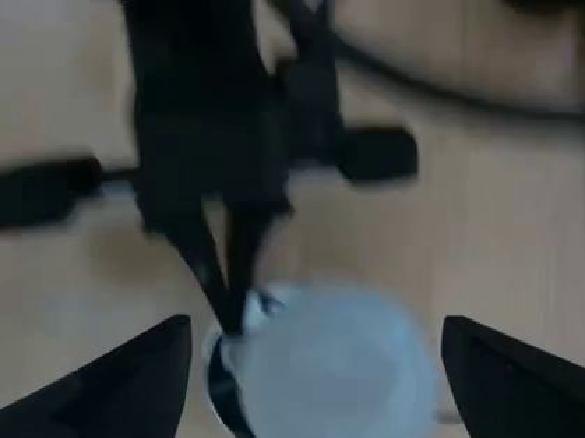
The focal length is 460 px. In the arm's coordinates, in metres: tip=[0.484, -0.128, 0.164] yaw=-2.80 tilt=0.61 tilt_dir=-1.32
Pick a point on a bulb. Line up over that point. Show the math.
Bulb: at (331, 384)
Spot straight below the gripper: (293, 341)
Gap right in the picture ≈ 0.012 m
Gap up in the picture ≈ -0.014 m
Picture right, in the arm's axes = (cos(yaw), sin(yaw)) = (cos(-2.80), sin(-2.80)) = (-0.942, -0.335)
Picture up, in the arm's axes = (-sin(yaw), cos(yaw)) = (0.335, -0.942)
Move = gap right × picture right + gap up × picture up = 0.012 × (-0.942, -0.335) + (-0.014) × (0.335, -0.942) = (-0.016, 0.009) m
Goal = tip + move = (0.484, -0.128) + (-0.016, 0.009) = (0.468, -0.119) m
Length of the move = √((-0.016)² + 0.009²) = 0.018 m
Lined up before the move (within 0.02 m)? 0.018 < 0.02, so yes
